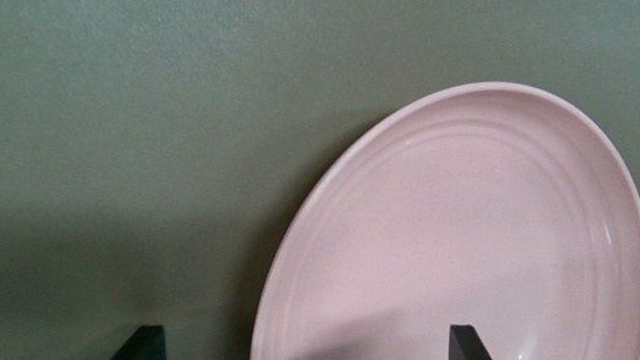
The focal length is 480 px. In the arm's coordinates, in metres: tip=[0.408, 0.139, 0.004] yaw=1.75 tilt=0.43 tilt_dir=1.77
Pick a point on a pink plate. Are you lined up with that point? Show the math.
Pink plate: at (485, 210)
Going straight down, the gripper lands at: (301, 328)
Gap right in the image ~ 0.090 m
Gap up in the image ~ 0.032 m
Image right, in the arm's axes = (cos(yaw), sin(yaw)) = (cos(1.75), sin(1.75)) = (-0.178, 0.984)
Image up, in the arm's axes = (-sin(yaw), cos(yaw)) = (-0.984, -0.178)
Move = gap right * image right + gap up * image up = 0.090 * (-0.178, 0.984) + 0.032 * (-0.984, -0.178) = (-0.048, 0.083) m
New position = tip + move = (0.408, 0.139) + (-0.048, 0.083) = (0.360, 0.222) m
Distance to move = sqrt((-0.048)**2 + 0.083**2) = 0.096 m
Lined up (within 0.02 m)? 0.096 >= 0.02, so no
